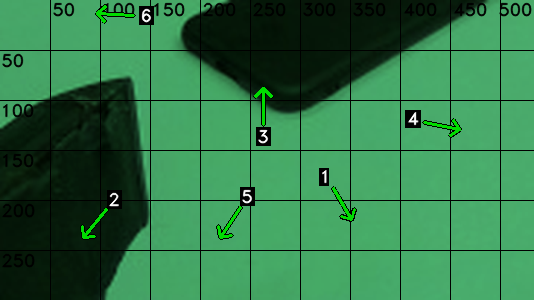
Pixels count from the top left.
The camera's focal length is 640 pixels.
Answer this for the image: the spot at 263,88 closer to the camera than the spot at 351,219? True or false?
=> false
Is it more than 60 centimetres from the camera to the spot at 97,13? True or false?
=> false
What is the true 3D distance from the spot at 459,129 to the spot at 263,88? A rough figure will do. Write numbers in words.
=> eight centimetres
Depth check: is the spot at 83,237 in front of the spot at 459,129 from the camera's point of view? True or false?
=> true
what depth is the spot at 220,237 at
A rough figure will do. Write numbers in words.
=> twenty-one centimetres
